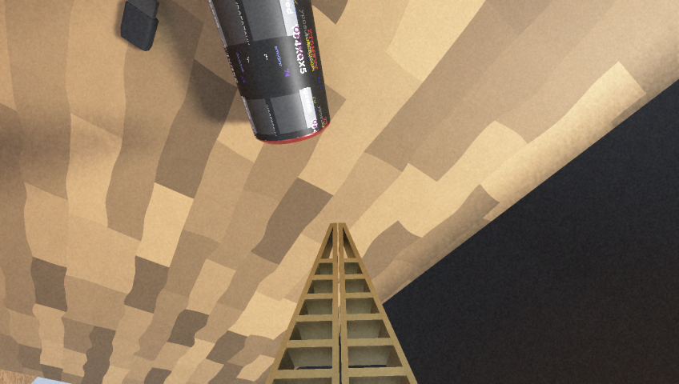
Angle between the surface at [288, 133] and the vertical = 83°
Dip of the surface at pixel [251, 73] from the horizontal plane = 19°
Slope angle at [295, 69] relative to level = 33°
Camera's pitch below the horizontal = 57°
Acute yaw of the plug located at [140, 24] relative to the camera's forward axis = 35°
